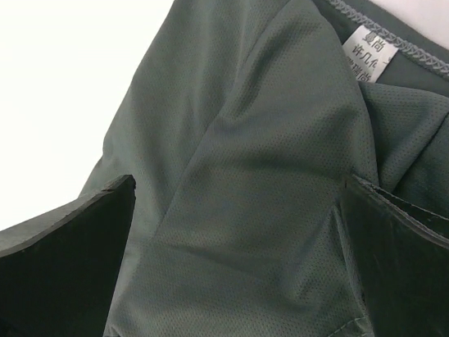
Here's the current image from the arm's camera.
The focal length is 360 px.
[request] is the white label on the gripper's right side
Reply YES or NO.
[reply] YES
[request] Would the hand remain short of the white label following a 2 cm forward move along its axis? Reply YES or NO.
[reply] YES
